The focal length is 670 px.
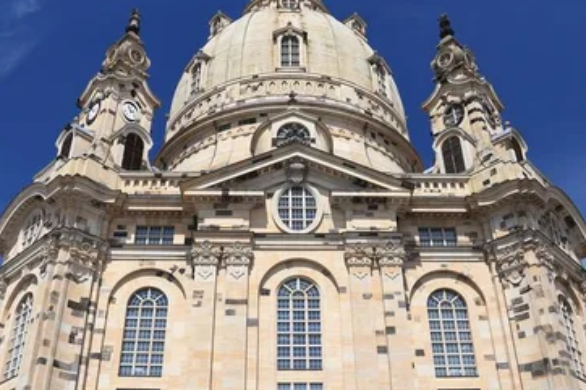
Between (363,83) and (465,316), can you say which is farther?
(363,83)

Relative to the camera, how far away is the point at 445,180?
117 ft

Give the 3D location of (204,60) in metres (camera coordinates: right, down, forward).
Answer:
(-6.54, -9.95, 49.69)

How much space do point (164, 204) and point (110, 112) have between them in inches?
334

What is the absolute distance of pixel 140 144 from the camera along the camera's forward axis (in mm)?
40461

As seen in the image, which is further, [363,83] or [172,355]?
[363,83]

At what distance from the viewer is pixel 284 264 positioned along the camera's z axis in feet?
106

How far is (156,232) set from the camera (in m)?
33.8

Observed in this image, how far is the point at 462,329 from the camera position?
3158 cm

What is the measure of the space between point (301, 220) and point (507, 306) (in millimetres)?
10662

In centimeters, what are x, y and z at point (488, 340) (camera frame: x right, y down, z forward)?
(908, 678, 3100)

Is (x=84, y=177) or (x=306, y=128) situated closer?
(x=84, y=177)

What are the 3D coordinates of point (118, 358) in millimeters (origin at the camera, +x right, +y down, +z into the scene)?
(-7934, 7451, 30200)

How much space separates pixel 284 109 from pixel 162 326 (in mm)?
16466

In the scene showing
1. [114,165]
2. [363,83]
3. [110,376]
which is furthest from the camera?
[363,83]

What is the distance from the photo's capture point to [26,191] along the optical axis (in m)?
35.0

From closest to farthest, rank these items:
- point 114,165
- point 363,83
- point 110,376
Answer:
point 110,376 < point 114,165 < point 363,83

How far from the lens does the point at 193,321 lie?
98.8 ft

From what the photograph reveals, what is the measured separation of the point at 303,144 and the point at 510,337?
13717mm

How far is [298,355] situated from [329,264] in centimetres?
466

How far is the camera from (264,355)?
97.7ft

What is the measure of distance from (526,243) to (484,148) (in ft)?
24.9

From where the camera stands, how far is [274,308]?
31.2 m
